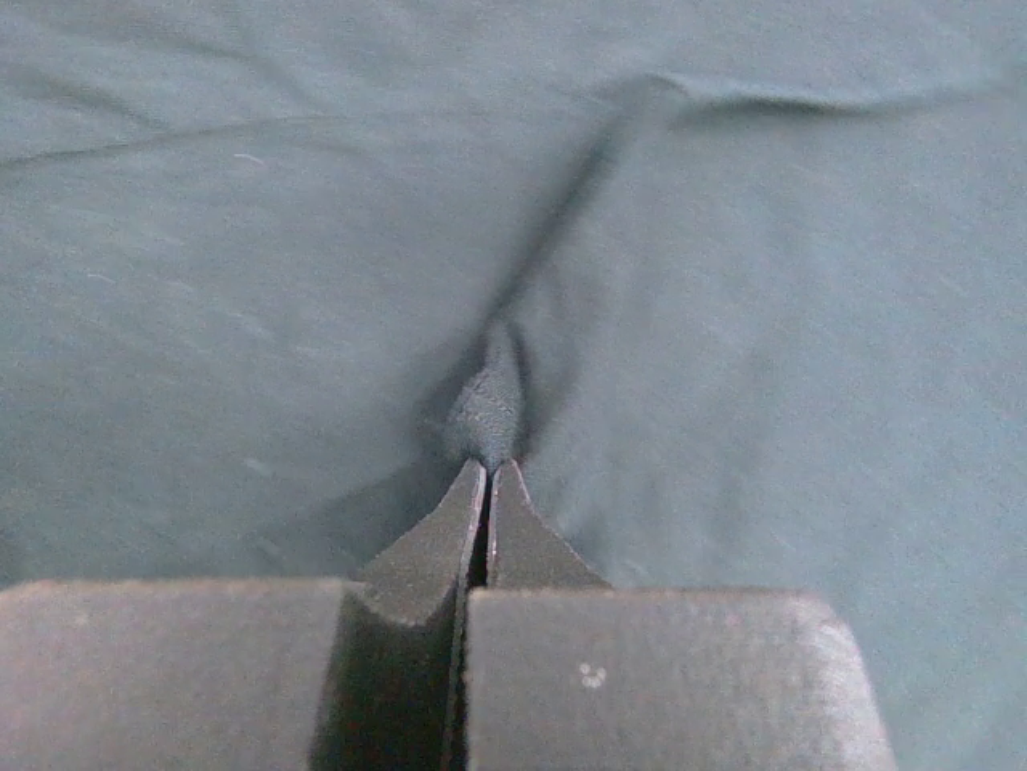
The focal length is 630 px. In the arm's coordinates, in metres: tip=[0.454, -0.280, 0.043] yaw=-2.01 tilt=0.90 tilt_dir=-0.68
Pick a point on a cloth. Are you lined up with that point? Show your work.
Cloth: at (735, 220)
Where the gripper would land if lowered straight down: (478, 455)
Gap right in the image ≈ 0.079 m
Gap up in the image ≈ 0.066 m
Image right, in the arm's axes = (cos(yaw), sin(yaw)) = (cos(-2.01), sin(-2.01)) = (-0.425, -0.905)
Image up, in the arm's axes = (-sin(yaw), cos(yaw)) = (0.905, -0.425)
Move = gap right × image right + gap up × image up = 0.079 × (-0.425, -0.905) + 0.066 × (0.905, -0.425) = (0.026, -0.100) m
New position = tip + move = (0.454, -0.280) + (0.026, -0.100) = (0.480, -0.380) m
Length of the move = √(0.026² + (-0.100)²) = 0.103 m
Lined up (within 0.02 m)? 0.103 ≥ 0.02, so no
